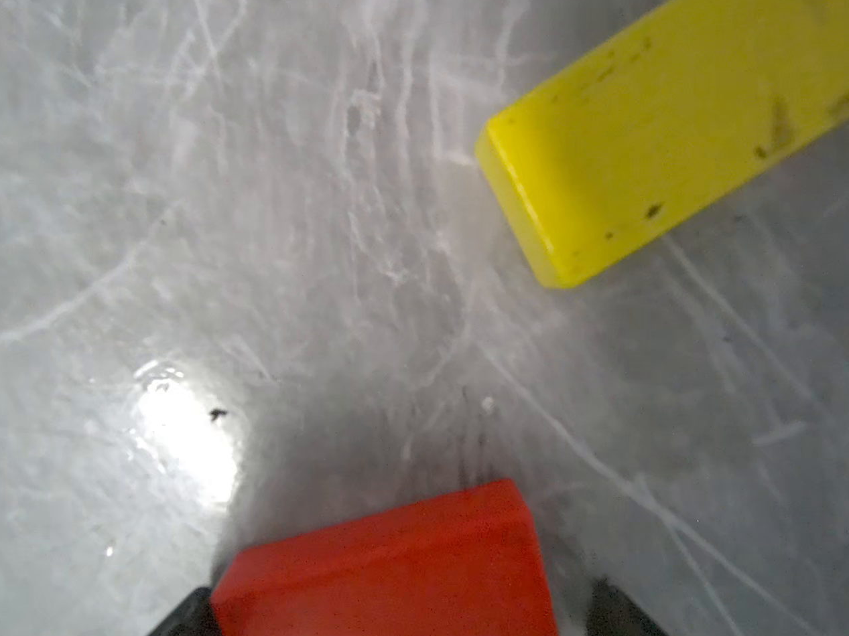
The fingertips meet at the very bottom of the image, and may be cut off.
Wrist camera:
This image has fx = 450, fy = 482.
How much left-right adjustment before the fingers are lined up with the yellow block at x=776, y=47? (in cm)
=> 5.9 centimetres right
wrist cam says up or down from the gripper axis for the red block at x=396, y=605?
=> up
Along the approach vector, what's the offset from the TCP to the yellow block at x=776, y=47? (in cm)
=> approximately 2.0 centimetres
